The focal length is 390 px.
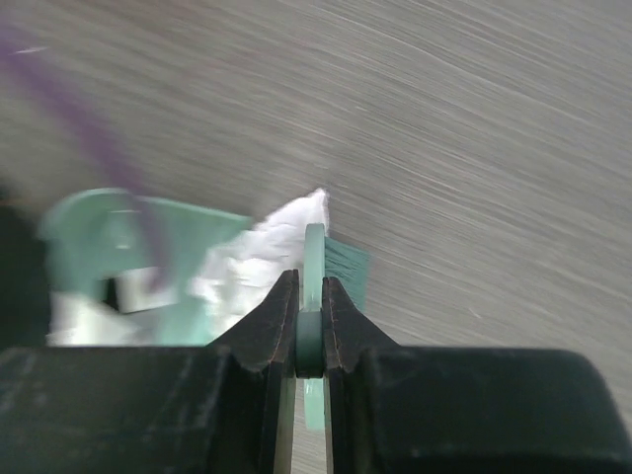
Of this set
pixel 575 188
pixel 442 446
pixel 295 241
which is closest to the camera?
pixel 442 446

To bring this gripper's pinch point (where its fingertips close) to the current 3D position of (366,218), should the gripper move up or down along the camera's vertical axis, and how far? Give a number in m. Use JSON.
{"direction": "up", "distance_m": 0.032}

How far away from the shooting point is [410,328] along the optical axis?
0.291m

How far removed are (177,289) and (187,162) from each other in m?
0.095

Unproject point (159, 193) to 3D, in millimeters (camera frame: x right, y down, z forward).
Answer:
(-117, -32, 285)

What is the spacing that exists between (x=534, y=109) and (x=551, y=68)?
0.131 ft

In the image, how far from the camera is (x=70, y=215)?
0.278 metres

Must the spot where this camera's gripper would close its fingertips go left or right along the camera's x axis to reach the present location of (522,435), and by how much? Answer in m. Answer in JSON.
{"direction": "right", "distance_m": 0.019}

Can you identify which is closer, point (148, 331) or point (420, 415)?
point (420, 415)

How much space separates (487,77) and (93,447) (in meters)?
0.358

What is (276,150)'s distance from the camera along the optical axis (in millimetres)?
295

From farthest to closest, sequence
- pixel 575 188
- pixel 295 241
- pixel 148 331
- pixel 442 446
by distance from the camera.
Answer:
1. pixel 575 188
2. pixel 295 241
3. pixel 148 331
4. pixel 442 446

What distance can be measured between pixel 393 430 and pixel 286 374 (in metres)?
0.058

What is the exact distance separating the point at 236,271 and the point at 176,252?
47 millimetres

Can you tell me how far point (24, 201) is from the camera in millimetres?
277

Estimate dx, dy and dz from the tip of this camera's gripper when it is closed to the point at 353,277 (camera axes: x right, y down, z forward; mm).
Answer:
(29, 13, 141)

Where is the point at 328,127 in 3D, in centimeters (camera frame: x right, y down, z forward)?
(0.8, -8.5, 30.0)

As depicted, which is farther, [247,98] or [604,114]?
[604,114]

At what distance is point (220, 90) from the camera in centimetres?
29.6

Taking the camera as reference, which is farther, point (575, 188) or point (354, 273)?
point (575, 188)

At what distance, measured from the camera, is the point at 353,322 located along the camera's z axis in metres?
0.095

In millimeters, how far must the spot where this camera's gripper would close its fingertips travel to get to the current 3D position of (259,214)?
150

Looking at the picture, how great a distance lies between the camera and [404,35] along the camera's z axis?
0.313 m

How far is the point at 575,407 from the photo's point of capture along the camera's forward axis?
0.103 feet

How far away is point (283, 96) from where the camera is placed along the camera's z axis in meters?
0.300

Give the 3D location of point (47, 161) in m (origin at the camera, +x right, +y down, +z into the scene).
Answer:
(-0.198, -0.055, 0.280)

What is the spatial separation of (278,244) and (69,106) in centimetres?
18.7
